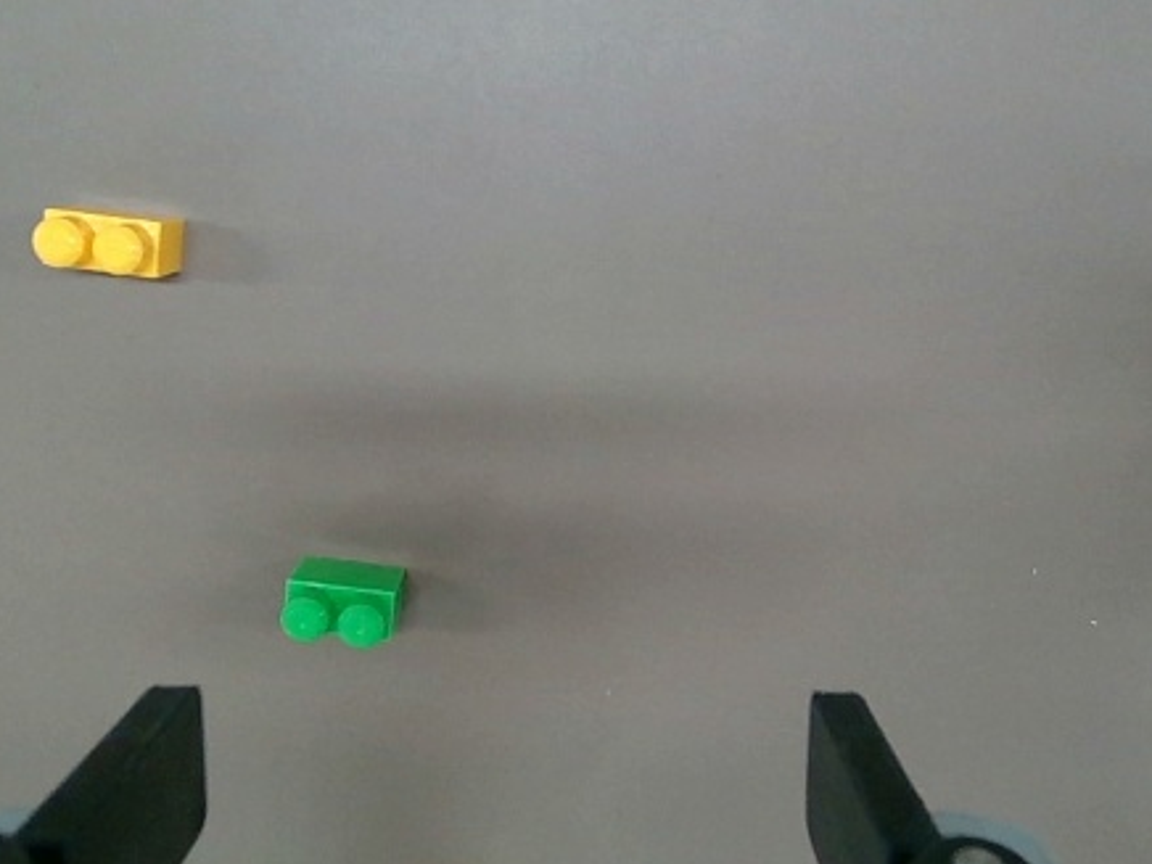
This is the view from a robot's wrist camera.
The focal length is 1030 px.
[request] What distance separates the green two-stud brick near (x=352, y=598) from the camera?
(a) 126.3 cm (b) 86.2 cm (c) 40.1 cm (d) 58.8 cm
[reply] (d) 58.8 cm
[request] How far into the scene is the yellow block near (x=96, y=241), counting from the camera?
(a) 158.9 cm (b) 54.3 cm (c) 271.8 cm (d) 92.9 cm
[reply] (b) 54.3 cm
[request] How much does the green two-stud brick near (x=352, y=598) measure along its longest side?
(a) 3.1 cm (b) 6.6 cm (c) 1.4 cm
[reply] (b) 6.6 cm
